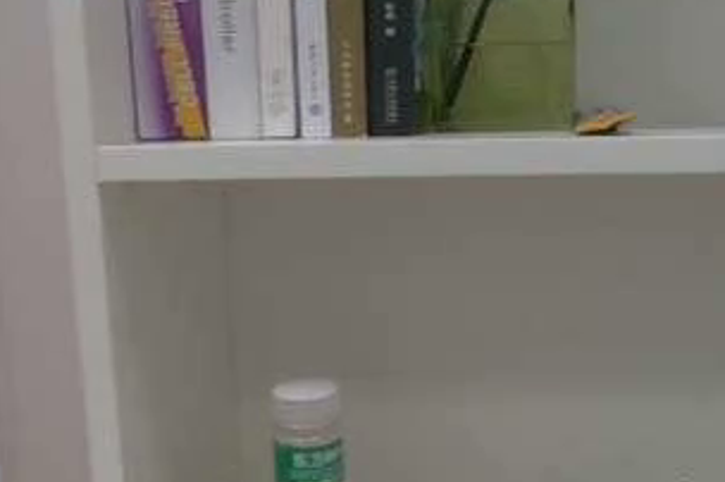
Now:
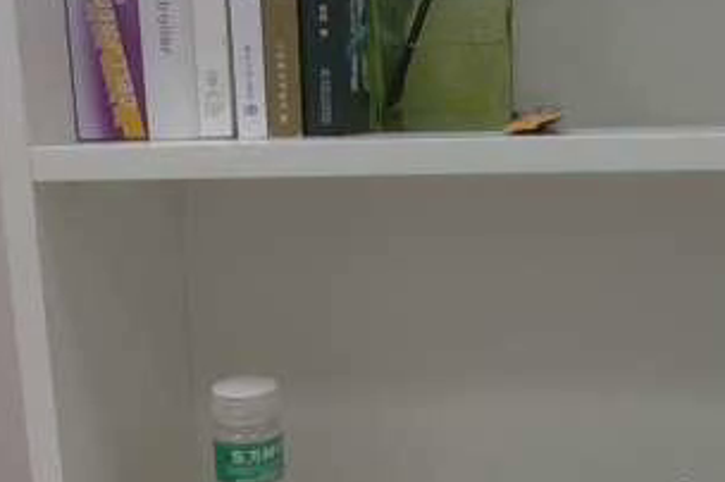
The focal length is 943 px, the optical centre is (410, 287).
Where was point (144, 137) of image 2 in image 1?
[205, 137]
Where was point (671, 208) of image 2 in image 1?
[721, 210]
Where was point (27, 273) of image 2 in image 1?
[91, 274]
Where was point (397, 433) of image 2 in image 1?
[442, 435]
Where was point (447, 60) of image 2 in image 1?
[507, 60]
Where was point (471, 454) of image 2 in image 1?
[516, 457]
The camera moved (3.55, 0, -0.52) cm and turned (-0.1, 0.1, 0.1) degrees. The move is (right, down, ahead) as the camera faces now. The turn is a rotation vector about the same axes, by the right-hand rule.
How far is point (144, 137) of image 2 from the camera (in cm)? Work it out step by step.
Same point in image 1: (205, 137)
Lens distortion: small
Without the rotation = (205, 137) rotated by (0.1, -0.1, -0.1) degrees = (203, 136)
Shift in x = 203 - 144 = 59 px
Pixels from centre = 203 - 410 = -207 px
Depth = (focal length × move right - pixels from centre × move ahead) / shift = (943 × 3.55 - (-207) × (-0.52)) / 59 = (3347.65 - 107.64) / 59 = 3240.01 / 59 = 54.9 cm
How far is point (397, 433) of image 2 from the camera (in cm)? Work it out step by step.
Same point in image 1: (442, 435)
Lens distortion: small
Without the rotation = (442, 435) rotated by (0.1, -0.1, -0.1) degrees = (441, 433)
Shift in x = 441 - 397 = 44 px
Pixels from centre = 441 - 410 = 31 px
Depth = (focal length × move right - pixels from centre × move ahead) / shift = (943 × 3.55 - 31 × (-0.52)) / 44 = (3347.65 - (-16.12)) / 44 = 3363.77 / 44 = 76.4 cm
